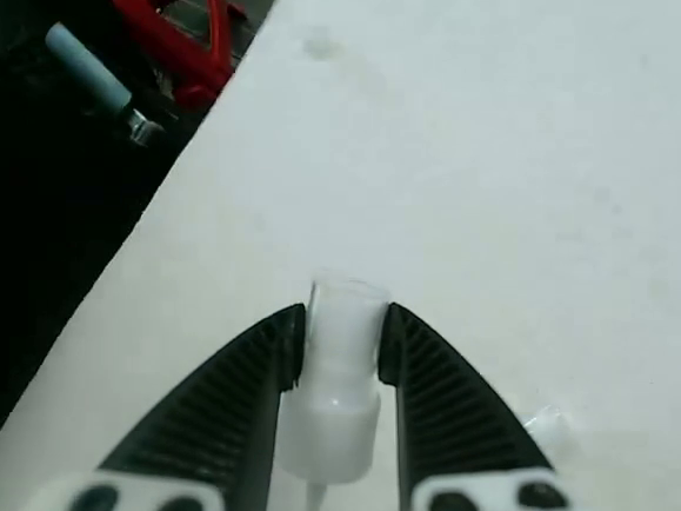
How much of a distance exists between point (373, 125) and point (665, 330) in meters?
0.208

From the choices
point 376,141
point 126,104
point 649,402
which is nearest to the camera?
point 649,402

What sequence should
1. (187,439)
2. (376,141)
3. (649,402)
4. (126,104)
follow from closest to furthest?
(187,439) → (649,402) → (376,141) → (126,104)

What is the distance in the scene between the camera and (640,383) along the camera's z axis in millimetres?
256

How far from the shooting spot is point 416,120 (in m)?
0.345

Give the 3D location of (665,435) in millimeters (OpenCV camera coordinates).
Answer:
(150, 83, 247)

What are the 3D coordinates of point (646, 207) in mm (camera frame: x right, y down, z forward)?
(157, -25, 275)

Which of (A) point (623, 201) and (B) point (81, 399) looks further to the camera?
(B) point (81, 399)

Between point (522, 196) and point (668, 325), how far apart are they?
0.098 meters

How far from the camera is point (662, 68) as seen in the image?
287mm

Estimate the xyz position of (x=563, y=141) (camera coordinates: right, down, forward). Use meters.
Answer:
(0.126, -0.064, 0.302)

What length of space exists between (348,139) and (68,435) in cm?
30.4

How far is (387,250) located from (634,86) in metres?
0.163

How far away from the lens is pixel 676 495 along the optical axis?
0.240m

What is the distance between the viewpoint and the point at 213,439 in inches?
3.67

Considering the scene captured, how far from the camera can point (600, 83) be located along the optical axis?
30.0 cm

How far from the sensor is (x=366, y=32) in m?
0.377

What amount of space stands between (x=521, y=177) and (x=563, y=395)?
0.122 meters

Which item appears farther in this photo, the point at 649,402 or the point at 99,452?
the point at 99,452

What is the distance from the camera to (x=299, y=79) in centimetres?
39.3

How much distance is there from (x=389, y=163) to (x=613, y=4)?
0.155 m

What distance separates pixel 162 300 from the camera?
396 millimetres

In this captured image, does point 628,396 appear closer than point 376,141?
Yes
